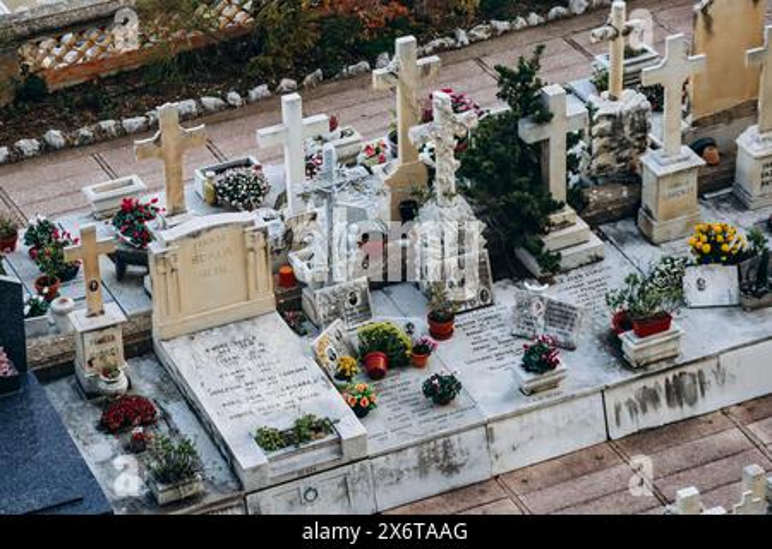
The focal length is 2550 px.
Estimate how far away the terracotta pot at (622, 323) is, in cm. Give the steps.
Endpoints: (620, 309), (620, 334)
Physical size ≈ 30.8 cm
Apparent size = 334 - 309 = 25 px
Depth = focal length * physical size / apparent size = 2550 * 30.8 / 25 = 3141.6 cm
